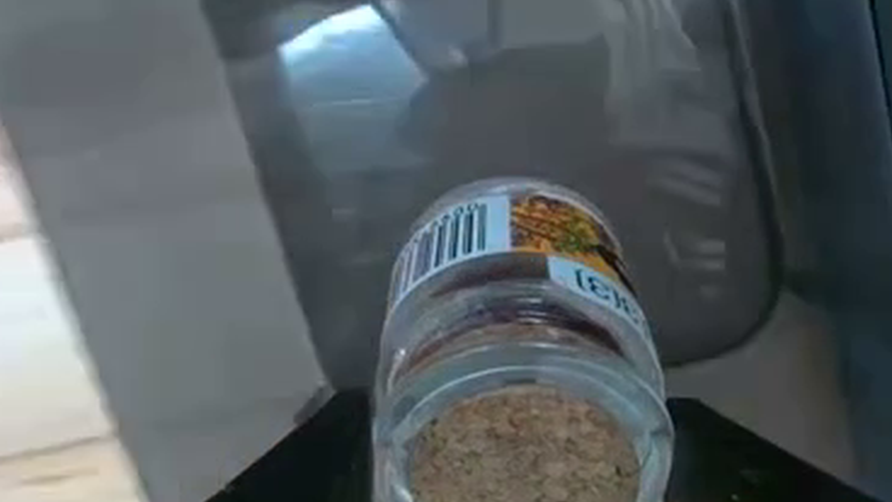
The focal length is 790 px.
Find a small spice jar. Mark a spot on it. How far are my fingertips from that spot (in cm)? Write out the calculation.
Where the fingertips would meet: at (526, 429), depth ≈ 10.9 cm
Small spice jar: at (522, 415), depth ≈ 9.5 cm
Forward = object depth − fingertip depth = 9.5 − 10.9 = -1.4 cm
Right of the fingertips ≈ -0.2 cm
Down from the fingertips ≈ -0.4 cm
Distance = √(forward² + right² + down²) = √((-1.4)² + (-0.2)² + (-0.4)²) = 1.5 cm
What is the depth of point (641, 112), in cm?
19.3
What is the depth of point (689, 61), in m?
0.190
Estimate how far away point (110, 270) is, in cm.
21.6
